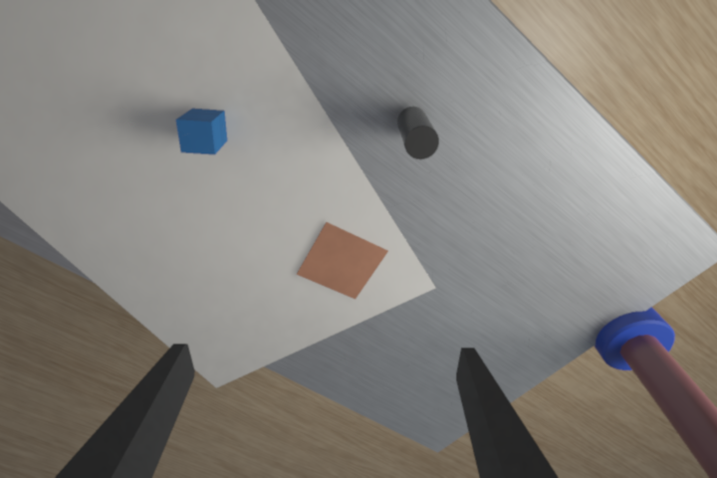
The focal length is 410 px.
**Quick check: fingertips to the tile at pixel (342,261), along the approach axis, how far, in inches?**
11.7 in

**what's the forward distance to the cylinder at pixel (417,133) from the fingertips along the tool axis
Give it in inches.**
9.0 in

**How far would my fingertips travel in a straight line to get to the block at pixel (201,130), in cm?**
28.4 cm

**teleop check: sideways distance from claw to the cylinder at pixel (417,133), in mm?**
Right 60 mm

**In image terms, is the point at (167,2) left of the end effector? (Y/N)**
Y

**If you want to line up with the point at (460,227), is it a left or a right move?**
Right

